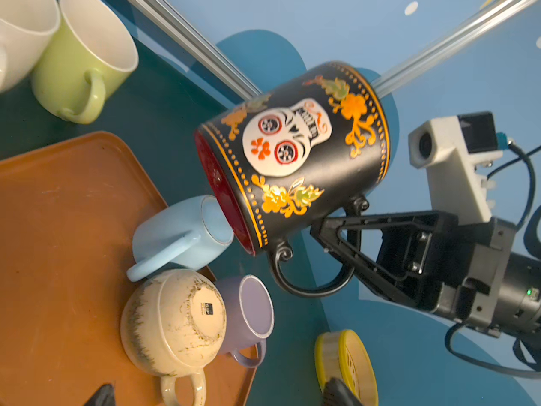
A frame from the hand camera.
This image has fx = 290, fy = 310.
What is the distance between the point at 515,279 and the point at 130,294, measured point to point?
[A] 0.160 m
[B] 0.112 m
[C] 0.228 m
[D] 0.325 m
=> D
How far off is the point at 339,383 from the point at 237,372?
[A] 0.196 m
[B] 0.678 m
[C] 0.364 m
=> C
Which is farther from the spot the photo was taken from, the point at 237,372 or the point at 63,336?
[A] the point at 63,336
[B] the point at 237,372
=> B
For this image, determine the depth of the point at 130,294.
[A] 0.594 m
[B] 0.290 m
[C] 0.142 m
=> B
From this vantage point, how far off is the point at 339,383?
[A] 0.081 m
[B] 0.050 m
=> A
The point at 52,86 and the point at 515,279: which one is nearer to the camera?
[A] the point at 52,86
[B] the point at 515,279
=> B
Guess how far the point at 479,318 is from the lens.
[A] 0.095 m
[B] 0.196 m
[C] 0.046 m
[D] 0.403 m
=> B
